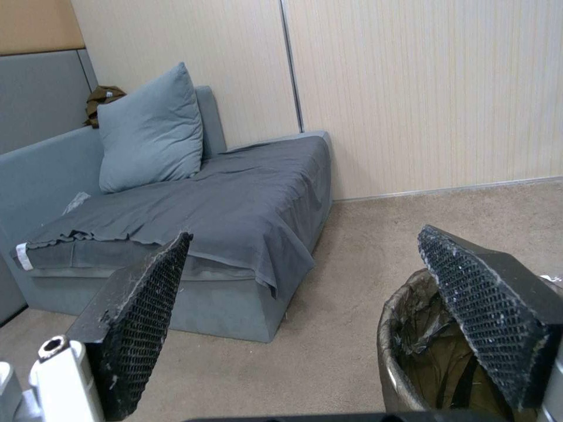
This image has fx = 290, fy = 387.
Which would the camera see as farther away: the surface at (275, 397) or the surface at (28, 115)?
the surface at (28, 115)
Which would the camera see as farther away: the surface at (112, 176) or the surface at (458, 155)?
the surface at (112, 176)
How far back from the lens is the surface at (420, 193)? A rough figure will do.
4 ft
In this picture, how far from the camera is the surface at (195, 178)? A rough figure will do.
4 ft
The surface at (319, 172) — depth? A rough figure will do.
4 ft
